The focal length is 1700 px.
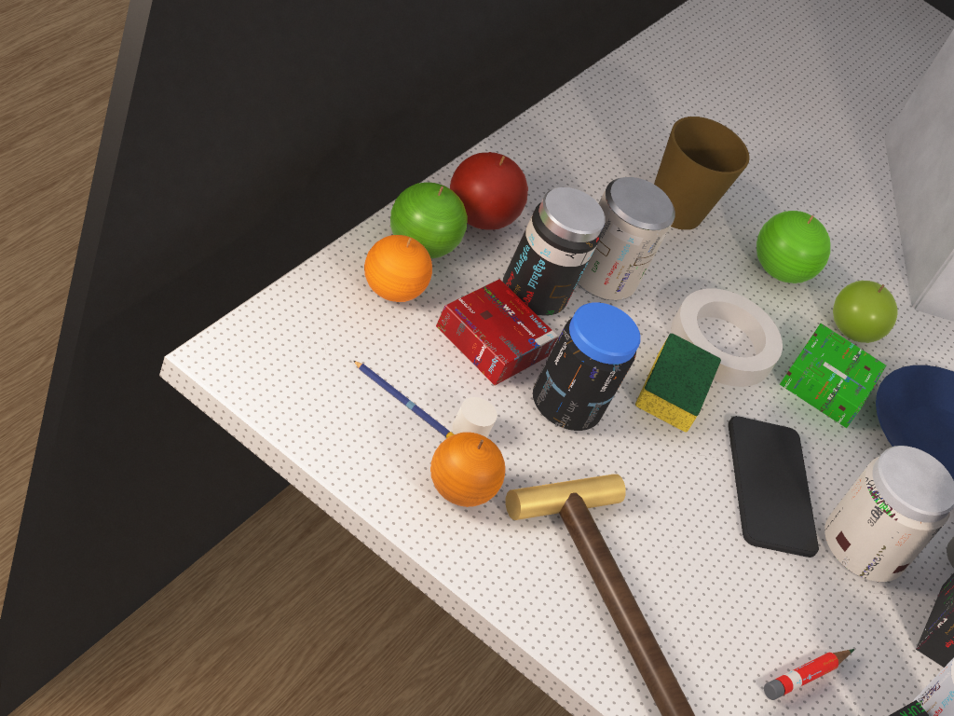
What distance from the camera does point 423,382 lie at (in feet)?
5.164

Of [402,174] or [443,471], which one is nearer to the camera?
[443,471]

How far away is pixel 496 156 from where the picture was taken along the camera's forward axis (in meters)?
1.714

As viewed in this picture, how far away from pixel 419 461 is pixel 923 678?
1.614 feet

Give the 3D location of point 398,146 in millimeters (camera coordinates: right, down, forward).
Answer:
(-88, -237, 1910)

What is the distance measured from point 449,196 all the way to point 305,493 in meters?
0.349

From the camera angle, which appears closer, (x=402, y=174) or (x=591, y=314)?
(x=591, y=314)

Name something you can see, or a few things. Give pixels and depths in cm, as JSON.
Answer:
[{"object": "cup", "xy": [693, 179], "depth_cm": 178.5}, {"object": "phone", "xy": [772, 487], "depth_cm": 161.5}]

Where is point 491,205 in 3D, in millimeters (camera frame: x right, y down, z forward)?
(14, -152, 1694)

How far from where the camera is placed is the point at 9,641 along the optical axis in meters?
1.899

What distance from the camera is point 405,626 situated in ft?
7.612

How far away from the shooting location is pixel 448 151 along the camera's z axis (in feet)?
6.769

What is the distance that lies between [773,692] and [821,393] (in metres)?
0.374

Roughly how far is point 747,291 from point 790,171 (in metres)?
0.240

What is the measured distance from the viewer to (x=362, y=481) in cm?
147.3

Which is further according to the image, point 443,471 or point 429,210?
point 429,210

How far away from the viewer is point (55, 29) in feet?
9.570

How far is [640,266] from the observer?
66.89 inches
